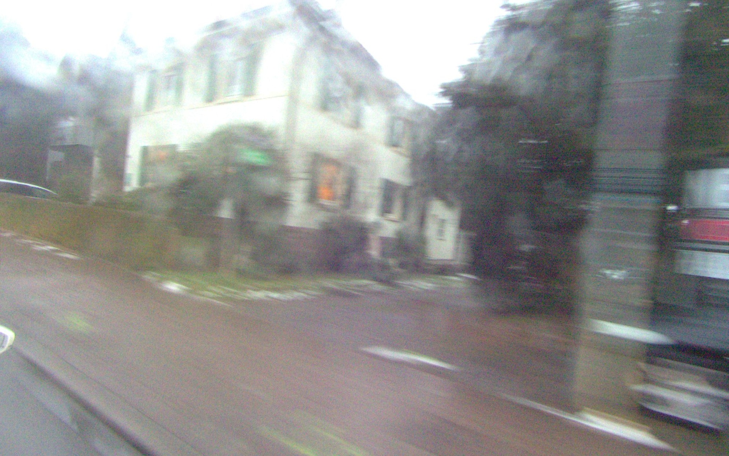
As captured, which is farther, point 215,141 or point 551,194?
point 215,141

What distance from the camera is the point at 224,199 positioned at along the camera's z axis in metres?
9.66

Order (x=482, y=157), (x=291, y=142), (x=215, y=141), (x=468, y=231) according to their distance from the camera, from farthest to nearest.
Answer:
(x=291, y=142)
(x=215, y=141)
(x=468, y=231)
(x=482, y=157)

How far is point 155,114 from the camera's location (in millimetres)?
14645

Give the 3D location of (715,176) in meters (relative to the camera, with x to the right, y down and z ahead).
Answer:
(4.89, -0.84, 5.24)

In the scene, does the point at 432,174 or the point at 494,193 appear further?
the point at 432,174

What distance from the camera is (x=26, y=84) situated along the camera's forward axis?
16746 mm

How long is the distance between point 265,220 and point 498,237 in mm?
5483

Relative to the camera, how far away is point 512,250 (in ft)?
23.2

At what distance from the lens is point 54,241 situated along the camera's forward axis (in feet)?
31.4

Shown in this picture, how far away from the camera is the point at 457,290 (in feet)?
42.5

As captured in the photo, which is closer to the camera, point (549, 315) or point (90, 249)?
point (549, 315)

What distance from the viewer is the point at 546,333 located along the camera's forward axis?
633cm

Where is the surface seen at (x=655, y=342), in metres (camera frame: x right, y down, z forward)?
(2.67, 0.93, 3.45)

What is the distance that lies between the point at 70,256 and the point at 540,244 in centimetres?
977

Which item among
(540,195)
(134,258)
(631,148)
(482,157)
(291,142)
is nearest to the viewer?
(631,148)

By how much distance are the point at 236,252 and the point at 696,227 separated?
8955 millimetres

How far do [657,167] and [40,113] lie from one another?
22.8 meters

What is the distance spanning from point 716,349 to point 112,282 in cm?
923

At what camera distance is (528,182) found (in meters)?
5.76

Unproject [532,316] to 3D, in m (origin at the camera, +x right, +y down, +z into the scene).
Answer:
(3.09, 1.40, 6.99)

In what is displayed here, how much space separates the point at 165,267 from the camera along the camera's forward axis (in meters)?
8.23

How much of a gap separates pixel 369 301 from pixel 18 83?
19298 millimetres
